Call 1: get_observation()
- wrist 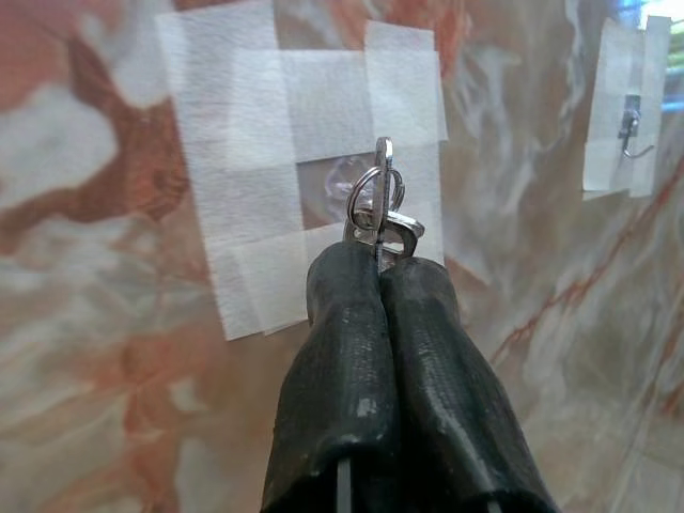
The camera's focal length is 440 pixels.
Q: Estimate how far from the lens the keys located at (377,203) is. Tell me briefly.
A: Estimated at 4.4 in.
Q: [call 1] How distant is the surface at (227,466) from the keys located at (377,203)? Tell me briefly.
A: Straight line: 4.5 in.
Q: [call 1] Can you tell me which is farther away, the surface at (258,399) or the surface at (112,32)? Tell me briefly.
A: the surface at (258,399)
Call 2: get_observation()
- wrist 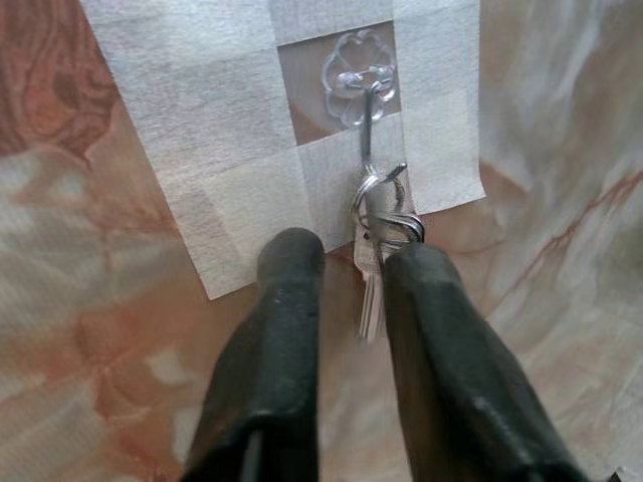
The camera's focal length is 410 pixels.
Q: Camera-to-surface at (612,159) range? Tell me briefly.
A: About 7.8 in.
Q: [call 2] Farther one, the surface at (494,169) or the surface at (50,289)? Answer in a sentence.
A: The surface at (494,169) is further away.
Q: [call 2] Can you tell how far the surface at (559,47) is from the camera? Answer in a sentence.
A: Its depth is about 5.6 in.
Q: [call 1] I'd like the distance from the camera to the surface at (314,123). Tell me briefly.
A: Somewhere near 5.7 in.
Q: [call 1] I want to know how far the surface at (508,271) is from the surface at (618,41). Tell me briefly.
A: Estimated: 5.6 in.
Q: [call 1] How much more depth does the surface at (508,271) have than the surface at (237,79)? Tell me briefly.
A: 3.9 in.
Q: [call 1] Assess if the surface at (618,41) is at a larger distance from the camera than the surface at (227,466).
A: yes
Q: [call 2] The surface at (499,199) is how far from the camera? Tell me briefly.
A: Estimated at 6.2 in.
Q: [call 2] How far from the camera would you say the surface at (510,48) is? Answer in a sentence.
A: It's roughly 5.1 in from the lens.
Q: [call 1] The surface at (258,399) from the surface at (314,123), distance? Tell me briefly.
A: 4.0 in
